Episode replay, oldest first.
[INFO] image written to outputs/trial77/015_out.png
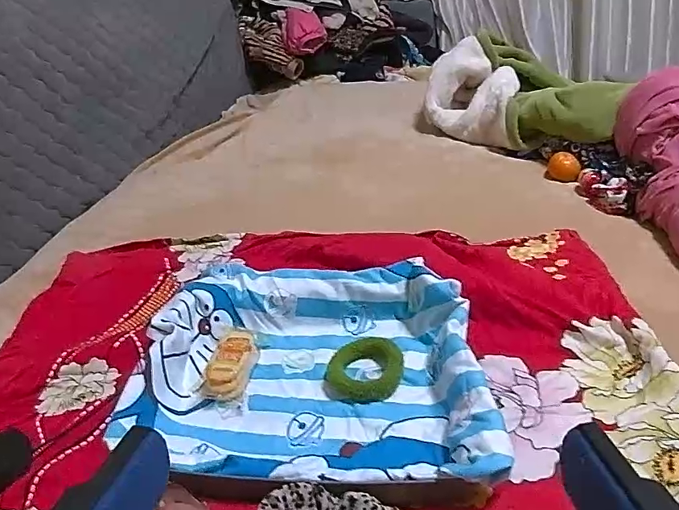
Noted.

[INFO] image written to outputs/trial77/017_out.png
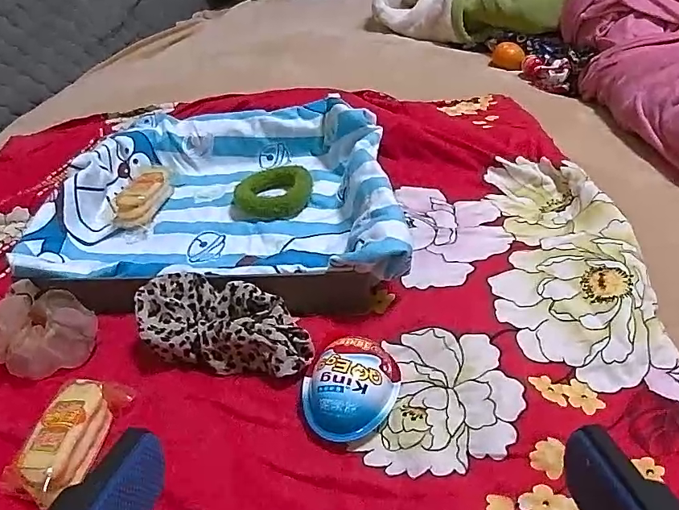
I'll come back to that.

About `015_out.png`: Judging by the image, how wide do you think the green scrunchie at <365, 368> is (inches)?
Best guess: 2.8 inches.
